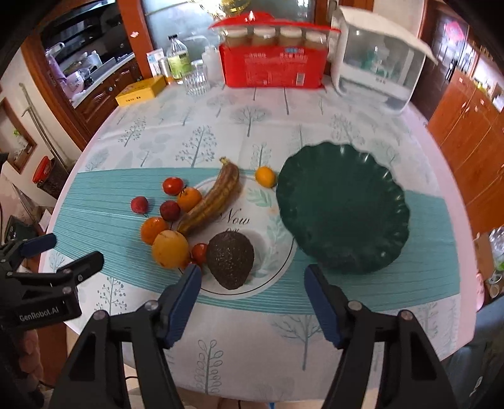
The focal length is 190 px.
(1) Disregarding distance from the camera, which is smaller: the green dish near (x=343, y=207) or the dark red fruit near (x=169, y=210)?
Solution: The dark red fruit
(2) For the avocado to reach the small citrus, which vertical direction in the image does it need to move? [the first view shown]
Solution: Up
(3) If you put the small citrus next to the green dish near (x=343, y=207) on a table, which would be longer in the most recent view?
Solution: The green dish
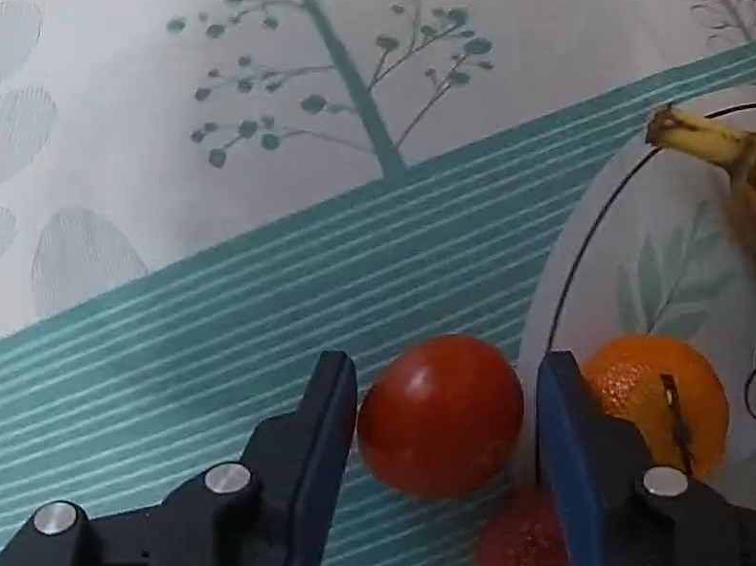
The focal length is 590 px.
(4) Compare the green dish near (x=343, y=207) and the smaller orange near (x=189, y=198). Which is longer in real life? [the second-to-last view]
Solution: The green dish
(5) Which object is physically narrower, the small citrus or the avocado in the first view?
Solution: The small citrus
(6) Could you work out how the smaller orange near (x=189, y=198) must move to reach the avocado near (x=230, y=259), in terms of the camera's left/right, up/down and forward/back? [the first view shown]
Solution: Right 70 millimeters, down 77 millimeters and back 59 millimeters
